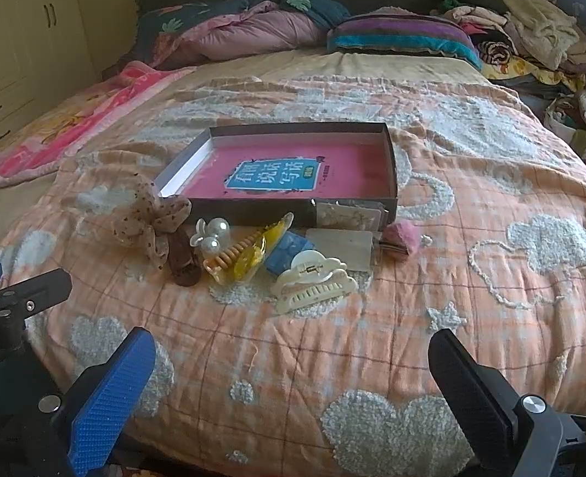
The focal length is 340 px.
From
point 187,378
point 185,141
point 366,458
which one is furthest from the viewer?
point 185,141

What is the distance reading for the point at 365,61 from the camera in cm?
105.7

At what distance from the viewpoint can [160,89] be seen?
1067 mm

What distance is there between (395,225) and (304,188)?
14.7cm

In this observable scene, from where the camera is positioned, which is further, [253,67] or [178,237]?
[253,67]

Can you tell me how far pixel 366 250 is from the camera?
319mm

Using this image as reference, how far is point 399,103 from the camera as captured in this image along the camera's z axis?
67.2 cm

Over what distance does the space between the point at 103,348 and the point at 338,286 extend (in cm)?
24.1

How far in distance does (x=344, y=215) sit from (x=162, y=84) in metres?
1.09

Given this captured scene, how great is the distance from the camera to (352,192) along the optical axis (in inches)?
16.07

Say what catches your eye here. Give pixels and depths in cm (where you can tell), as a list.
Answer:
- dotted fabric bow (150, 218): 35.7 cm
- shallow dark box (388, 151)

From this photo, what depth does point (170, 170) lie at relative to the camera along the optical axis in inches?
17.60

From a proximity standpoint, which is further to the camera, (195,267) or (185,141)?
(185,141)

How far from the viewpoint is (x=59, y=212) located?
464mm

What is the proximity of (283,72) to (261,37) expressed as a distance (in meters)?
0.50

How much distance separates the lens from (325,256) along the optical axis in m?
0.33

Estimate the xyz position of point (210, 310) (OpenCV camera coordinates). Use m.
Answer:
(-0.076, 0.067, 0.301)

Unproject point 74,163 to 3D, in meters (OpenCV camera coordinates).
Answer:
(-0.458, -0.157, 0.588)
